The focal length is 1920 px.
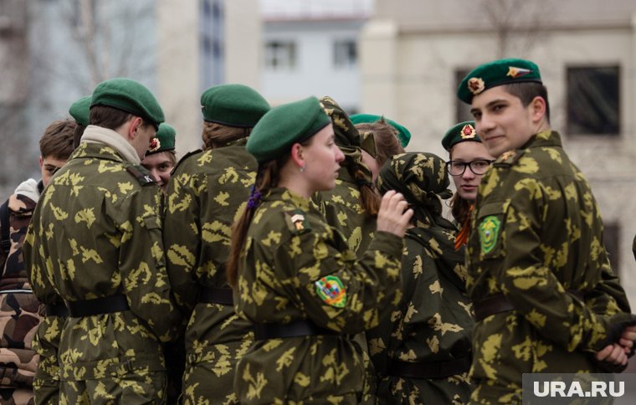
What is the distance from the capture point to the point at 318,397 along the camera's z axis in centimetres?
787

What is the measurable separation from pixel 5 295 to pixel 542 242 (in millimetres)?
5083

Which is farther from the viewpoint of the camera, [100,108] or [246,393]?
[100,108]

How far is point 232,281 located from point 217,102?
1.85m

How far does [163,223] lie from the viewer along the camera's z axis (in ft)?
32.5

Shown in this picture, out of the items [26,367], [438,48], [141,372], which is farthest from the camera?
[438,48]

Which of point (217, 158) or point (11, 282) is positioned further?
point (11, 282)

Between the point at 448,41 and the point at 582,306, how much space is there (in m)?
31.4

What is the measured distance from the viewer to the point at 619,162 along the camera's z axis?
125ft

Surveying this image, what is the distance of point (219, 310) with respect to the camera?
31.6 ft

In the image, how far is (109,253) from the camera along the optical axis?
979cm

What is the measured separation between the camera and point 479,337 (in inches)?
318

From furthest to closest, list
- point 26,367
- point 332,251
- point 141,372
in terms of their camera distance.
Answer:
point 26,367
point 141,372
point 332,251

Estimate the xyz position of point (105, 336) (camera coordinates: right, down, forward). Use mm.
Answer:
(-1077, 679, 9712)

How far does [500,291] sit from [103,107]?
3.14 meters

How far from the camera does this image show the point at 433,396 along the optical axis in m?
10.2

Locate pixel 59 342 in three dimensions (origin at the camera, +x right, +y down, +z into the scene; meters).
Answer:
(-1.41, 0.76, 10.47)

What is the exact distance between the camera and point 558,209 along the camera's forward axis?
25.6 feet

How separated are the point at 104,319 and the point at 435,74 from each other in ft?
95.4

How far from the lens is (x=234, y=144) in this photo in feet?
32.9

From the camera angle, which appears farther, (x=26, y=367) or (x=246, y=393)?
(x=26, y=367)

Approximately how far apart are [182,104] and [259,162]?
3632 cm

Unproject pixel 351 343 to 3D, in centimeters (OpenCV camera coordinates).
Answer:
(15, 61, 834)
